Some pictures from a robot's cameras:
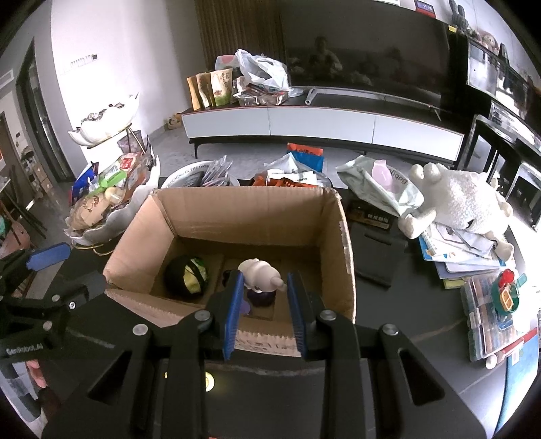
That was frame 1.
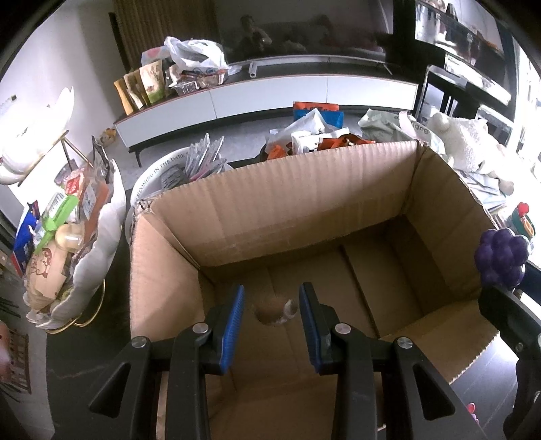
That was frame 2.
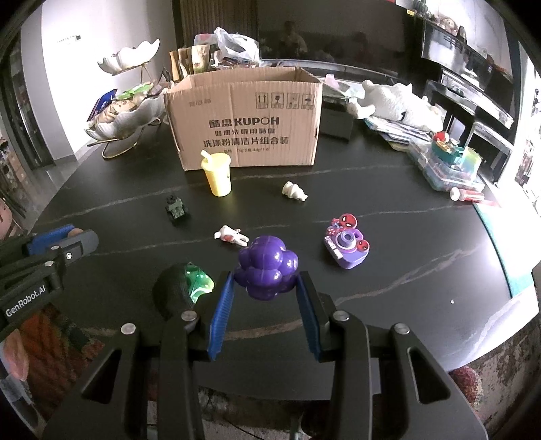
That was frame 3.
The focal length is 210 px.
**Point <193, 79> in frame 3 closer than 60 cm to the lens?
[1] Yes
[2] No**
1

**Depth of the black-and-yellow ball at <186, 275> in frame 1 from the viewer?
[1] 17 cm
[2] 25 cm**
2

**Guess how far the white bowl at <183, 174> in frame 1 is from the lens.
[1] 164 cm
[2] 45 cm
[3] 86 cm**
2

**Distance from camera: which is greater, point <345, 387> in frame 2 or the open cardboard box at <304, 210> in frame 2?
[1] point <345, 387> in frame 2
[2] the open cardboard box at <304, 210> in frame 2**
2

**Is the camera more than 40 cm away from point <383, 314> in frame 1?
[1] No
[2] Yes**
1

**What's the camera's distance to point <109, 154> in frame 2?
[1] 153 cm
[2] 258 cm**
1

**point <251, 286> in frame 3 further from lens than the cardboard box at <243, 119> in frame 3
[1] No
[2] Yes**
1

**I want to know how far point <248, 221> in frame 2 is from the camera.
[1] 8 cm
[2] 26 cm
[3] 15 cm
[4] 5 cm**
3

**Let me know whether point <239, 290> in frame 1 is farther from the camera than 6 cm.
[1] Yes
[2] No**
1

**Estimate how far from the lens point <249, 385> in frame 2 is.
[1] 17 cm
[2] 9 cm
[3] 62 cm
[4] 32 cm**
1

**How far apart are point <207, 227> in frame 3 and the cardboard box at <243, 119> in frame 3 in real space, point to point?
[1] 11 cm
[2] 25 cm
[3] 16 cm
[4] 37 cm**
3

